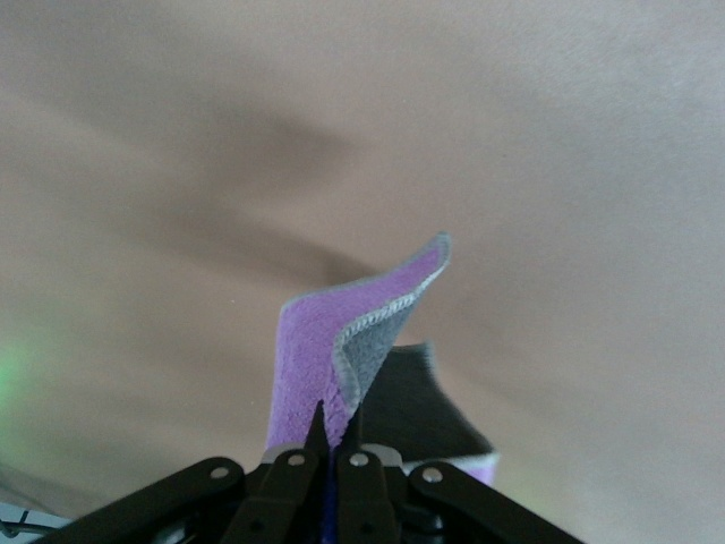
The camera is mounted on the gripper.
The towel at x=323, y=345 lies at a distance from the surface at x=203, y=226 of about 11.8 cm.
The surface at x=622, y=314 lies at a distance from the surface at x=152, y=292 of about 34.6 cm.
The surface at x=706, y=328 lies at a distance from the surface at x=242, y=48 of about 35.7 cm.
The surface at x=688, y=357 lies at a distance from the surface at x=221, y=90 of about 37.6 cm.
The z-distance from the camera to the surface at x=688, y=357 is 33.3 cm.
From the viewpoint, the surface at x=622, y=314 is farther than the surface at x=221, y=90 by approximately 7.6 cm.
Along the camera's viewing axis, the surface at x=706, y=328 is 31.4 cm out.
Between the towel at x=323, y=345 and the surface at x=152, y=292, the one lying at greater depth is the surface at x=152, y=292.
